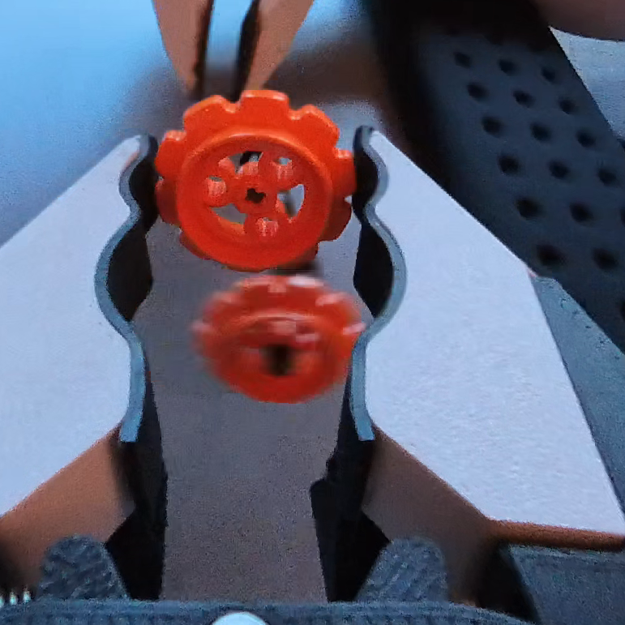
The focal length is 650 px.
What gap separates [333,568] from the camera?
186mm

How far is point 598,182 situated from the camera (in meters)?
0.269

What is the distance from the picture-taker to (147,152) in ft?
0.388

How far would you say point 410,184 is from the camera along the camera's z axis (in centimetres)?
11.3

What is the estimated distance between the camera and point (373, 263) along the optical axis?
4.14 inches

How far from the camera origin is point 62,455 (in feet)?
0.233

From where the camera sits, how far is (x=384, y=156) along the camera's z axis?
4.69 inches

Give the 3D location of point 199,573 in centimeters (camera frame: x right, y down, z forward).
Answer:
(-3.0, 6.2, 17.6)

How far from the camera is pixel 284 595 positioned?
0.589 feet

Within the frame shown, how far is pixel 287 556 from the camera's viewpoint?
184 mm
